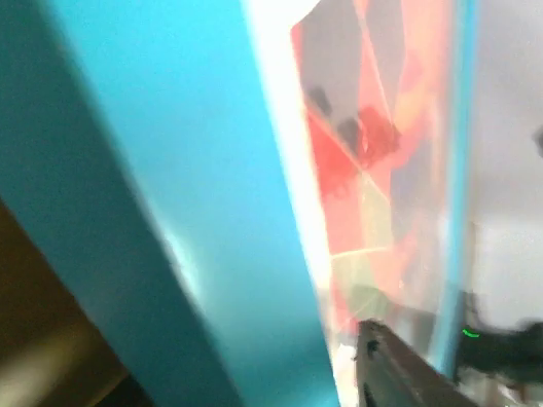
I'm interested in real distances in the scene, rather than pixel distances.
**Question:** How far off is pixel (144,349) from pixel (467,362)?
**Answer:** Roughly 26 inches.

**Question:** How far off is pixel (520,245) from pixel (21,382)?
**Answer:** Roughly 36 inches.

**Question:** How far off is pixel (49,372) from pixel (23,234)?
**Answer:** Roughly 1 inch.

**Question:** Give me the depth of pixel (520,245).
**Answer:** I'd estimate 32 inches.

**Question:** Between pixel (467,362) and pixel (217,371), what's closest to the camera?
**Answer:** Closer: pixel (217,371)

